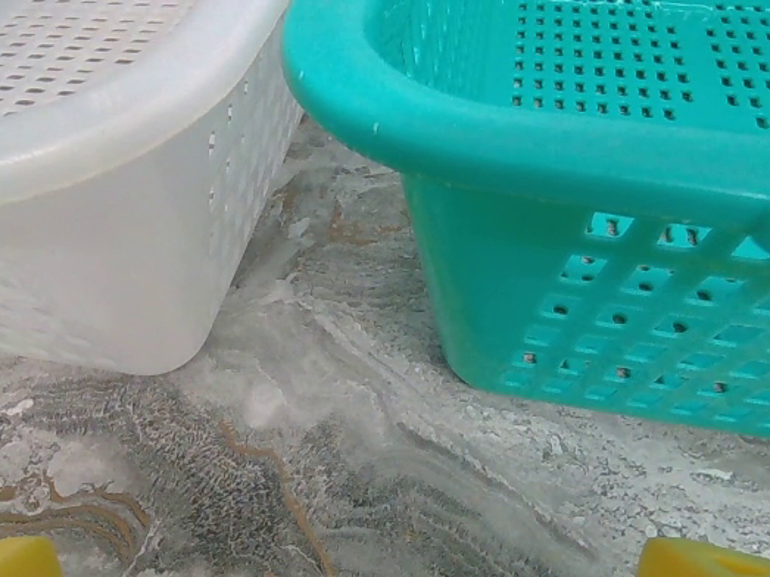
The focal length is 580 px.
to line up with the gripper, the white basket at (69, 158) should go in the frame to the right.
Measured against the teal basket at (597, 155), the white basket at (69, 158) falls to the left in the image.
